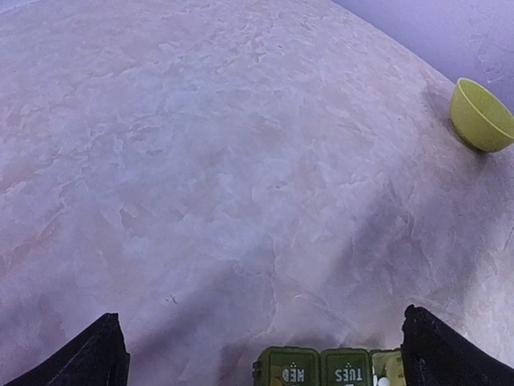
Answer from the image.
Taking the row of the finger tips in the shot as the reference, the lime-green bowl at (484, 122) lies above it.
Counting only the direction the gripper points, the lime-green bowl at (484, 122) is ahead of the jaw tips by 245 mm.
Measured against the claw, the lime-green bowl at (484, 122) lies right.
